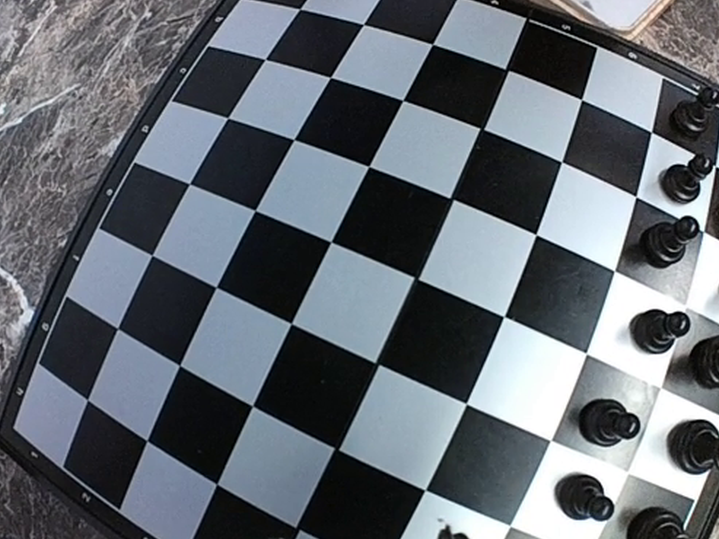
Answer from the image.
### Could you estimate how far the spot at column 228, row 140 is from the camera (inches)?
About 7.5 in.

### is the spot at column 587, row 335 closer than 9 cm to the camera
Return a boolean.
False

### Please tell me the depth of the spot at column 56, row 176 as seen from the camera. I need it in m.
Depth: 0.220 m.

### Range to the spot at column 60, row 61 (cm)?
The camera is 24.2 cm from the spot at column 60, row 61.

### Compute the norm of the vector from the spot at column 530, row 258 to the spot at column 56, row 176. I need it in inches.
Somewhere around 8.8 in.

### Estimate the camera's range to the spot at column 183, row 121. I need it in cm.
Around 19.7 cm.

